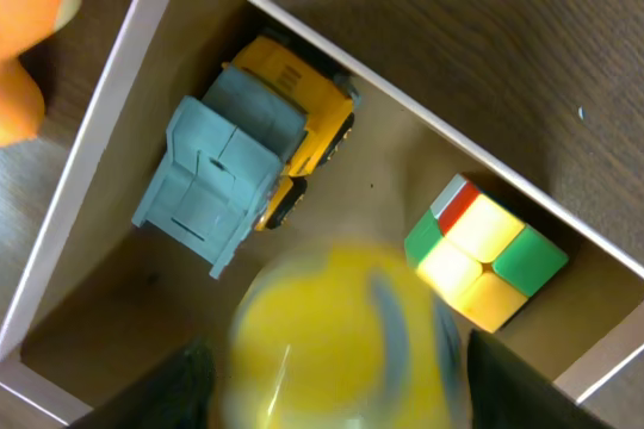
Question: What would it take, sideways and vertically, for the arm to point at the toy truck?
Answer: left 30 mm, up 36 mm

Question: How far do you have to raise or lower the gripper, in its own frame, to point straight at the orange toy?
Answer: up 75 mm

Question: If I wanted my jaws lined up with the coloured puzzle cube, how far would I slide sideways?
Answer: right 67 mm

